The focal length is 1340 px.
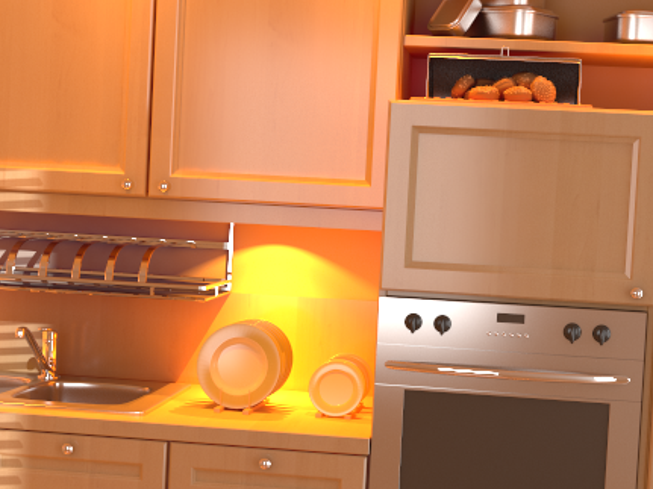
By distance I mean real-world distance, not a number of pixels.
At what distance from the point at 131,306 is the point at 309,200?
69 cm

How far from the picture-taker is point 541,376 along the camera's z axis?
284cm

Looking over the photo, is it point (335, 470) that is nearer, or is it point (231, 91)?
point (335, 470)

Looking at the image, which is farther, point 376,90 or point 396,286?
point 376,90

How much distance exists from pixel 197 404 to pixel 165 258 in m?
0.50

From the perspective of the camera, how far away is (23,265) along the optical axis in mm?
3661

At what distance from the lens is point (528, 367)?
9.47 ft

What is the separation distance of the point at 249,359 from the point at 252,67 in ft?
2.30

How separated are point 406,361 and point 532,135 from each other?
0.56m

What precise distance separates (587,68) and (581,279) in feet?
2.57

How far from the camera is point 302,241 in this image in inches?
140

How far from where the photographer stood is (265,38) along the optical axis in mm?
3219

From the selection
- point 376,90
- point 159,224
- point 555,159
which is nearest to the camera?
point 555,159

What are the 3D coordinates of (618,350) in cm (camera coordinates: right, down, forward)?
(63, 23, 286)

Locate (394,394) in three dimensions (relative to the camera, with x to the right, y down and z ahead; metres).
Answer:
(0.15, 0.33, 2.93)

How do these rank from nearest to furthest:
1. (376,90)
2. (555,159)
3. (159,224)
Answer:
(555,159) → (376,90) → (159,224)

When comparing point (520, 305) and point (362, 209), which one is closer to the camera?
point (520, 305)

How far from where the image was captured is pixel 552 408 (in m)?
2.88

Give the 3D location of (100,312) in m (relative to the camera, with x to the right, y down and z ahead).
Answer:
(-0.61, 0.18, 3.63)

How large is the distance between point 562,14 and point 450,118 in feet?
2.36

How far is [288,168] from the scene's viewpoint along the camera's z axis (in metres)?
3.22

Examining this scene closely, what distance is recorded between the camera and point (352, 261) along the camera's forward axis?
3534 millimetres

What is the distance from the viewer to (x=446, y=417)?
115 inches
